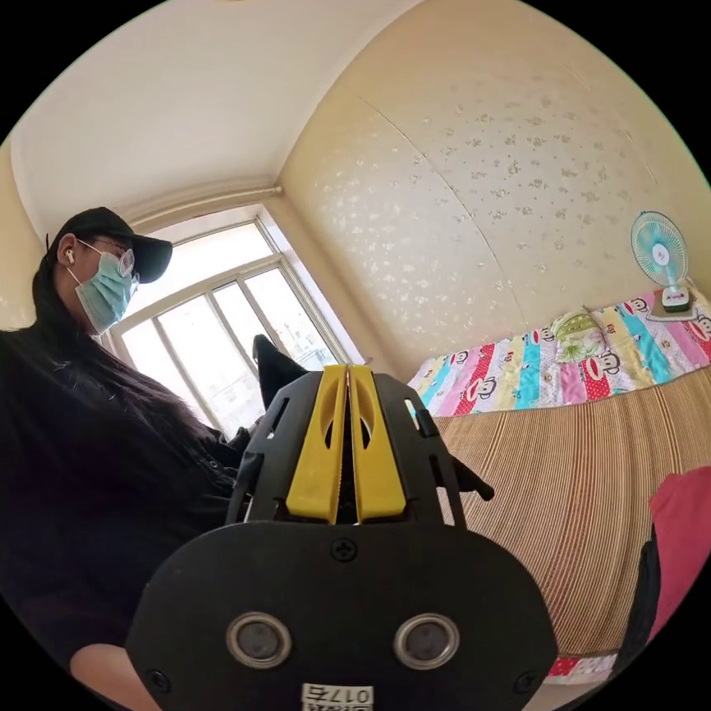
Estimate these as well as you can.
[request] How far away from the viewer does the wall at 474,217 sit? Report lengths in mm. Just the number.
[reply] 1294
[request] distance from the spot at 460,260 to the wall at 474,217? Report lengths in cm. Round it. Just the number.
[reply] 33
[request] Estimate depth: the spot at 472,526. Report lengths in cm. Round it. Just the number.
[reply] 52
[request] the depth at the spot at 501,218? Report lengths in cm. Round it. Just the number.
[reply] 118
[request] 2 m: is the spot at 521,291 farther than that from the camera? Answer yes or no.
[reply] No.
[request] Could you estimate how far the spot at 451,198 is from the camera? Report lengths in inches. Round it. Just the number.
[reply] 52
